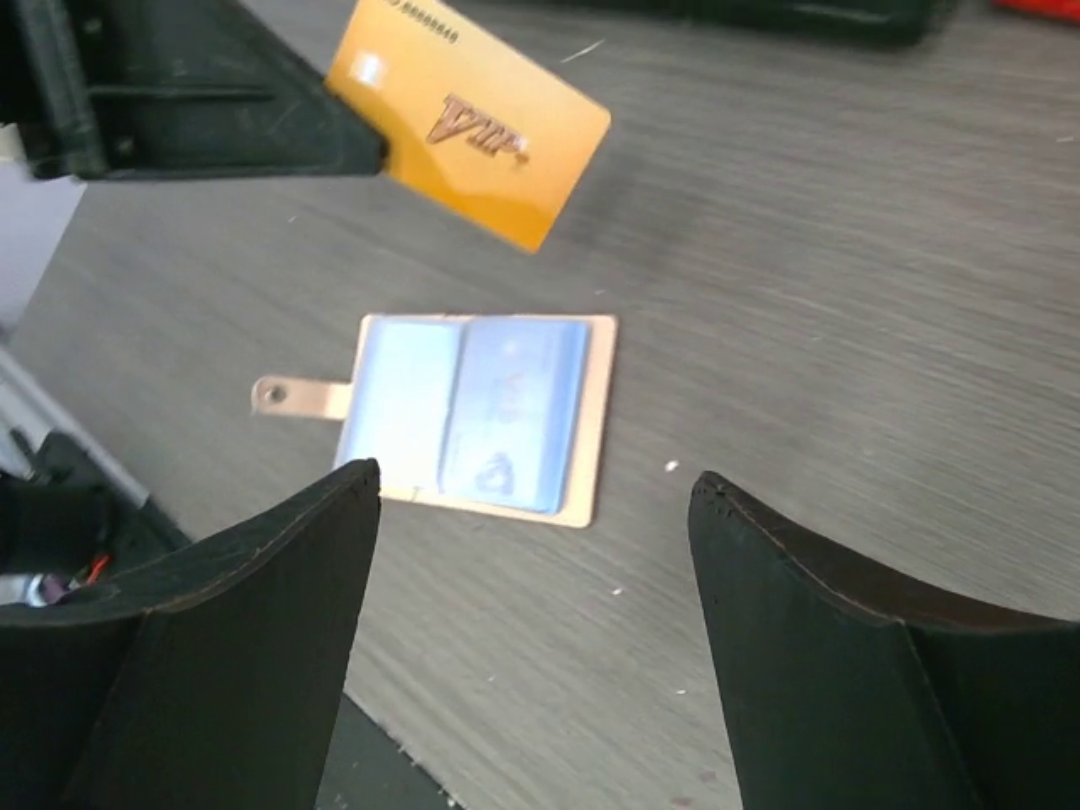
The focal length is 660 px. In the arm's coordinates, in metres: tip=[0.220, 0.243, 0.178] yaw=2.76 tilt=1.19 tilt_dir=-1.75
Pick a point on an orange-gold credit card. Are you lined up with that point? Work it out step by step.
Orange-gold credit card: pixel (490, 134)
Where the gripper would land, going straight down: (702, 534)
Offset right in the picture ≈ -0.026 m
Offset up in the picture ≈ 0.117 m
Picture right, in the arm's axes = (cos(yaw), sin(yaw)) = (cos(2.76), sin(2.76)) = (-0.928, 0.372)
Picture up, in the arm's axes = (-sin(yaw), cos(yaw)) = (-0.372, -0.928)
Move = offset right × picture right + offset up × picture up = -0.026 × (-0.928, 0.372) + 0.117 × (-0.372, -0.928) = (-0.019, -0.118) m
New position = tip + move = (0.220, 0.243) + (-0.019, -0.118) = (0.201, 0.125) m
Distance to move = √((-0.019)² + (-0.118)²) = 0.120 m
Lined up (within 0.02 m)? 0.120 ≥ 0.02, so no
